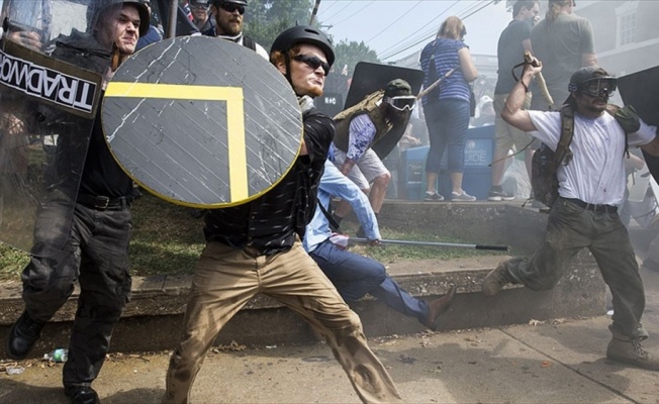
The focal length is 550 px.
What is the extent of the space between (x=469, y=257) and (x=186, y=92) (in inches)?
122

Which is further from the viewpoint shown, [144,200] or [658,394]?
[144,200]

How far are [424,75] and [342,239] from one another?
285 cm

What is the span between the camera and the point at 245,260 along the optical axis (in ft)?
7.54

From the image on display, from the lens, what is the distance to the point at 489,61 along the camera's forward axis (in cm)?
4525

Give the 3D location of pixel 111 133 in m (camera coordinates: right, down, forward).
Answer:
(-0.75, -0.24, 1.90)

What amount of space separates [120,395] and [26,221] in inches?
44.8

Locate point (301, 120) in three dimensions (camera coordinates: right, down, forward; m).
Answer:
(-0.11, -0.31, 2.10)

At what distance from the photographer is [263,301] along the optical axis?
11.5ft

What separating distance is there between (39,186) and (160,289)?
48.8 inches

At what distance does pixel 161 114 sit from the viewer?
1.98 metres

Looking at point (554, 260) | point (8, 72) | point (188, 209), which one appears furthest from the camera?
point (188, 209)

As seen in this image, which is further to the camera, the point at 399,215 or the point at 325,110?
the point at 325,110

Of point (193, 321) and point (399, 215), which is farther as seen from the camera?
point (399, 215)

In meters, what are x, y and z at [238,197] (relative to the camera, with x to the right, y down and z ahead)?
(-0.32, -0.02, 1.93)

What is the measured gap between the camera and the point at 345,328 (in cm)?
235

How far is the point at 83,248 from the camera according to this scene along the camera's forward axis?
8.21ft

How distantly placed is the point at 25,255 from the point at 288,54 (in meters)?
2.72

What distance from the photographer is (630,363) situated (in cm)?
341

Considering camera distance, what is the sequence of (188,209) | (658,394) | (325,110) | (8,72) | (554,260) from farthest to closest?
(325,110) → (188,209) → (554,260) → (658,394) → (8,72)

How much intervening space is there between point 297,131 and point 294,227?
514 mm

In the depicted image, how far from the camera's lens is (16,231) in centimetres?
217

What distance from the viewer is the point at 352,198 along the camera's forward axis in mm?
3477
